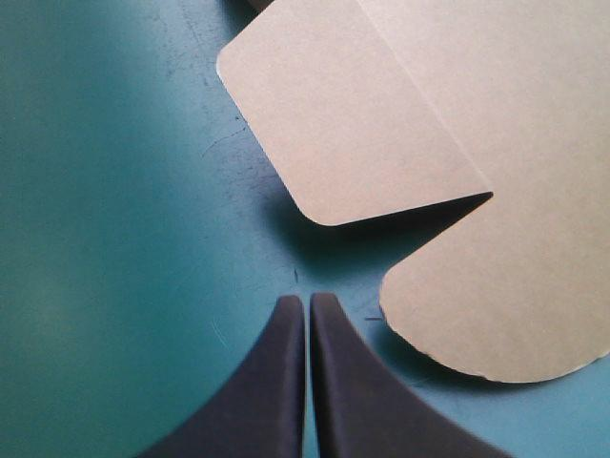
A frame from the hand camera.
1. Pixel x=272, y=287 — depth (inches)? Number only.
11
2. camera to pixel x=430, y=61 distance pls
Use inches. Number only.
9
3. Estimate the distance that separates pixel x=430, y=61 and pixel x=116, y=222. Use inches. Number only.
9
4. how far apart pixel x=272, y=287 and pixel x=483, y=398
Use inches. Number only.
5
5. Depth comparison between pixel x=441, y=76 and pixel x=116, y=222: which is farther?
pixel x=116, y=222
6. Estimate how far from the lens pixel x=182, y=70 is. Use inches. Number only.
16
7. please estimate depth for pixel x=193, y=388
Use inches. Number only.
10
